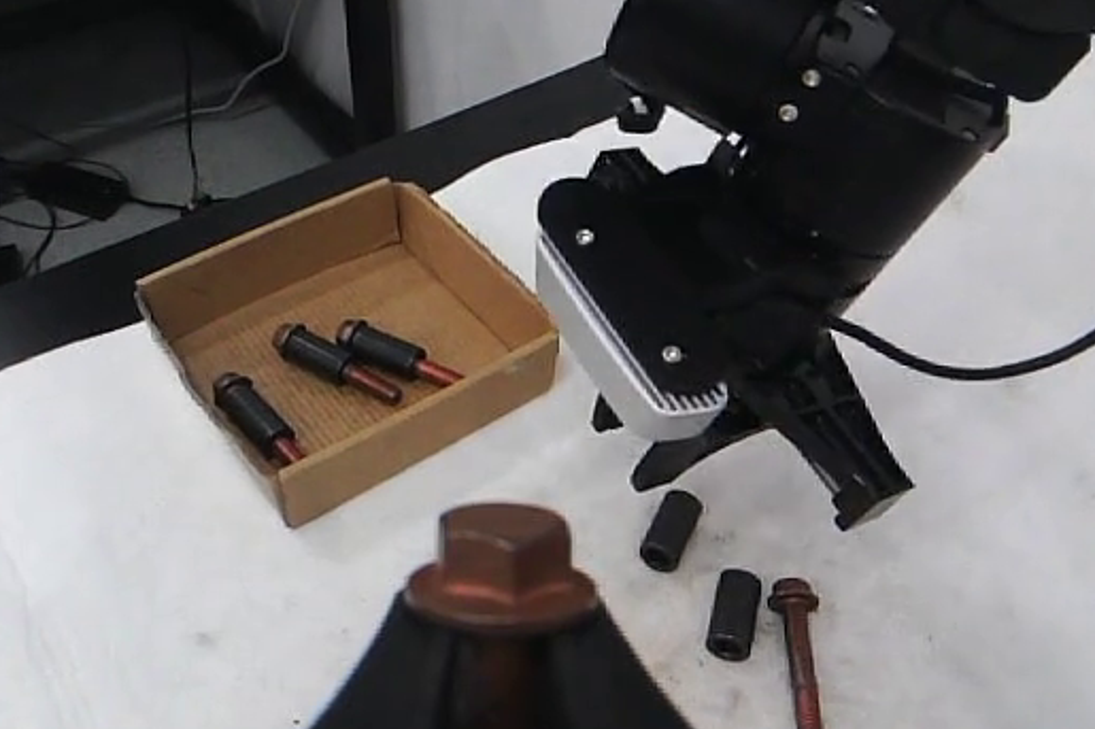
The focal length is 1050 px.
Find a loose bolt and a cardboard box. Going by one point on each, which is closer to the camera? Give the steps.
Loose bolt: at (802, 666), depth ≈ 41.1 cm
Cardboard box: at (434, 432), depth ≈ 48.3 cm
Depths: 41.1 < 48.3
Answer: loose bolt
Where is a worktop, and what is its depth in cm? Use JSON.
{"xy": [47, 613], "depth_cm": 44.1}
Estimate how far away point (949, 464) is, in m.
0.492
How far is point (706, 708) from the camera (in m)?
0.410
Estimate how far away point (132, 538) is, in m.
0.467
